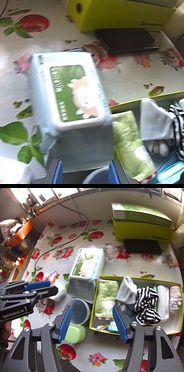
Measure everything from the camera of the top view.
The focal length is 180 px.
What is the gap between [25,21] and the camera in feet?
1.147

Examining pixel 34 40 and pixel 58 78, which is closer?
pixel 58 78

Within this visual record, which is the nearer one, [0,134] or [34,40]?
[0,134]

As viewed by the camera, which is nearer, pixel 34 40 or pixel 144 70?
pixel 34 40

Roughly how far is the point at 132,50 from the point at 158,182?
280 millimetres

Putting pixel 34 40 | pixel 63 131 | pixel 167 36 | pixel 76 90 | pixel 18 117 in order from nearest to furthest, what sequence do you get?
pixel 63 131 < pixel 76 90 < pixel 18 117 < pixel 34 40 < pixel 167 36

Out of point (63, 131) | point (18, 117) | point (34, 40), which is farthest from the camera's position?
point (34, 40)

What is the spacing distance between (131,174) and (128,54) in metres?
0.261

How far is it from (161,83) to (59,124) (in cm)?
27.2

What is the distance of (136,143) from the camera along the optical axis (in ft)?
0.805

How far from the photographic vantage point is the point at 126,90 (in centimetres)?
32.9

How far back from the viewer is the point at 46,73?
0.220m

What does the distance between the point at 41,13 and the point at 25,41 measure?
0.350 ft

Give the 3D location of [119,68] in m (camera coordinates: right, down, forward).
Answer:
(0.055, -0.049, 0.353)

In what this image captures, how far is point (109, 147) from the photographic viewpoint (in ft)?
0.725

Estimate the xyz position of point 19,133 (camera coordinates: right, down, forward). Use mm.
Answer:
(-104, 57, 232)

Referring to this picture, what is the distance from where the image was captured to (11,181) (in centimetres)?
16.9

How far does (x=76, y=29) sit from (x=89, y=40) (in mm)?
44

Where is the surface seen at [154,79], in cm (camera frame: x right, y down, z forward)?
(13.7, -3.0, 37.2)

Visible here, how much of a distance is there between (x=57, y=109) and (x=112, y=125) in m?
0.073

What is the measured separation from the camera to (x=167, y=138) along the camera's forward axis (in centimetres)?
24.3

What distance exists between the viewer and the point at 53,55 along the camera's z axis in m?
0.245

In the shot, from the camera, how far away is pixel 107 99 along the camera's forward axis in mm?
306
